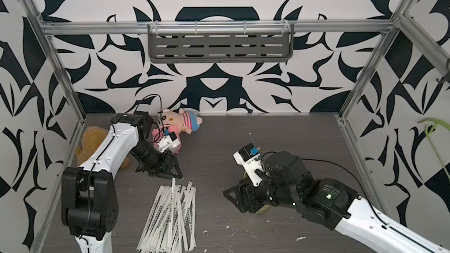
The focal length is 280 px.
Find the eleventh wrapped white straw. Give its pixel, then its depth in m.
(192, 244), 0.866 m
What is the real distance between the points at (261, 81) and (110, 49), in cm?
60.9
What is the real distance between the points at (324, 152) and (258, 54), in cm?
48.8
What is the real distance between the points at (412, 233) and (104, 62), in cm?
105.3
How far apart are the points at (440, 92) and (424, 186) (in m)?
0.279
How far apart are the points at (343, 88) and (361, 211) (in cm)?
84.0
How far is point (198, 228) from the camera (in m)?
0.909
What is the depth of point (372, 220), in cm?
46.9
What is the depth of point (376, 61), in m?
1.036
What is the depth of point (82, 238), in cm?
53.5
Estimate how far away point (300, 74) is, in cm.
112.6
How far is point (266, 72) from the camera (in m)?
1.108
